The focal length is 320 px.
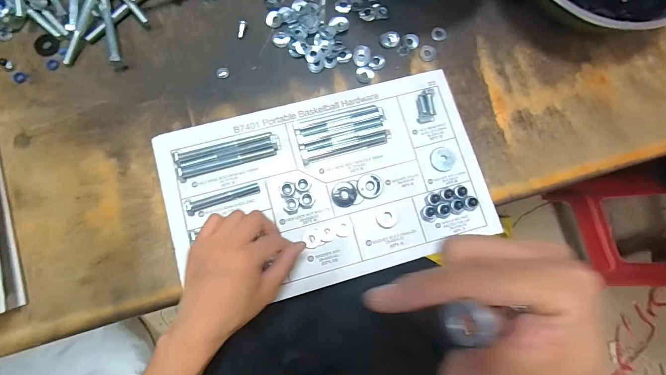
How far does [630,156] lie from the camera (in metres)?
0.41

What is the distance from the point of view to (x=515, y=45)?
43.3 cm

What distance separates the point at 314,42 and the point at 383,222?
9.75 inches

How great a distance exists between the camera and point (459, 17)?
0.44 m

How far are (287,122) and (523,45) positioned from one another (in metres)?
0.34

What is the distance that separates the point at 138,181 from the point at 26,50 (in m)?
0.23

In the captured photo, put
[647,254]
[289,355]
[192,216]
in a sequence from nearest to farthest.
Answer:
[289,355] → [192,216] → [647,254]

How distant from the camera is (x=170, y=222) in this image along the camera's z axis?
14.76 inches

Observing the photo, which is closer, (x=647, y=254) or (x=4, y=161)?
(x=4, y=161)

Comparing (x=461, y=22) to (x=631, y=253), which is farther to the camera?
(x=631, y=253)

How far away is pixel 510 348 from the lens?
5.57 inches

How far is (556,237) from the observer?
3.789 feet

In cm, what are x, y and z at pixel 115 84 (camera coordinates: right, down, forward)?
(-27.6, -13.1, 40.4)

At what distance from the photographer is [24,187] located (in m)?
0.38

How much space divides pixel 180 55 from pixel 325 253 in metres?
0.31

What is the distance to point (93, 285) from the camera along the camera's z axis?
1.189 ft

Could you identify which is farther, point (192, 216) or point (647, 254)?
point (647, 254)

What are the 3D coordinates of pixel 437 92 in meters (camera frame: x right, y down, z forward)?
(0.136, -0.123, 0.414)

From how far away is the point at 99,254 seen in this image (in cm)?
36.9

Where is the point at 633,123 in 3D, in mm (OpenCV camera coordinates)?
(392, -84, 416)

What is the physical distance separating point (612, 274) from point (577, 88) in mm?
832

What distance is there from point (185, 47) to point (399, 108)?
0.29 meters

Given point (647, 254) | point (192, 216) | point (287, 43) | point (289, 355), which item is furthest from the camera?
point (647, 254)
